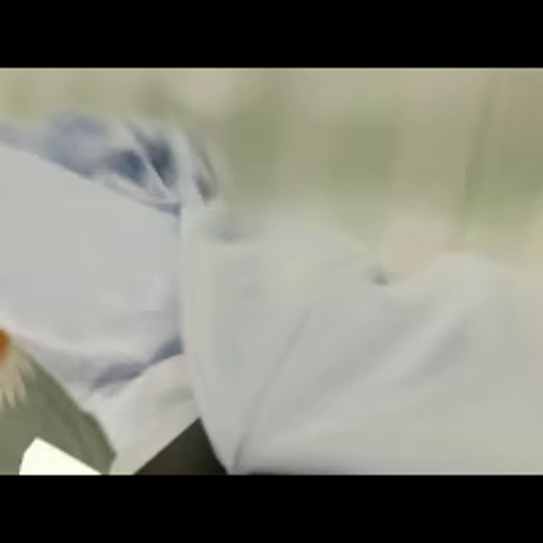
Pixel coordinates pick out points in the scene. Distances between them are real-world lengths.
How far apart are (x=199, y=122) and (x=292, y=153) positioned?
0.255ft

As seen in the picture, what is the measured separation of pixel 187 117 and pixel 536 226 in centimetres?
23.8

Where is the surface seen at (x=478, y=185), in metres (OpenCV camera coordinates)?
(0.133, -0.064, 0.304)

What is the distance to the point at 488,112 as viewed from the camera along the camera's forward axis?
29.0 centimetres

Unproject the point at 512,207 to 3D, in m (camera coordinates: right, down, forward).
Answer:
(0.147, -0.050, 0.296)

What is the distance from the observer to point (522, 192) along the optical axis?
292mm

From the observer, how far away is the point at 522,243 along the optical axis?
0.975 feet

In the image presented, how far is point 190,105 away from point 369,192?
149mm

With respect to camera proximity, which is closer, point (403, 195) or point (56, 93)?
point (403, 195)

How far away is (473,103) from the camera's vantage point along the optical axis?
0.960 ft

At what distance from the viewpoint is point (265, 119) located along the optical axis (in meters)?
0.366

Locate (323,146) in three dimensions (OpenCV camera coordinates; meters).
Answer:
(0.055, -0.097, 0.346)

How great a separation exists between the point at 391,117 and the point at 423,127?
0.75 inches

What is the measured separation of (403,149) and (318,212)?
0.064 meters

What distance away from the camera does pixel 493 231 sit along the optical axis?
30.4 centimetres

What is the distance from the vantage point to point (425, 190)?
1.040 ft

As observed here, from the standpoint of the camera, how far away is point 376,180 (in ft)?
1.089

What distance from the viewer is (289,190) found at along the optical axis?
0.363 m

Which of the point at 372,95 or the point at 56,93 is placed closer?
the point at 372,95

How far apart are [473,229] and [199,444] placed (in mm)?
229
